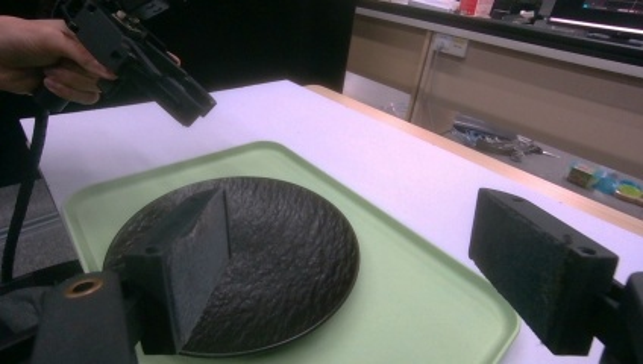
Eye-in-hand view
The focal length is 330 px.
(1) Compute the depth of the plate located at (258,251) in camera coordinates.
Solution: 29.6 centimetres.
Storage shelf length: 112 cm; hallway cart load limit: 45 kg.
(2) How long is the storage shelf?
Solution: 112 cm
(3) dist pixel (608,72) to the plate located at (258,251)?
Solution: 155.9 centimetres.
(4) Which is the far one, pixel (161,131) or pixel (244,269)?
Solution: Pixel (161,131).
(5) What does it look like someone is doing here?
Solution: handling a dark plate with grippers, it seems
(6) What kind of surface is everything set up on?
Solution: a white tabletop
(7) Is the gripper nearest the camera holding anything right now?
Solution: no, its jaws look open and empty
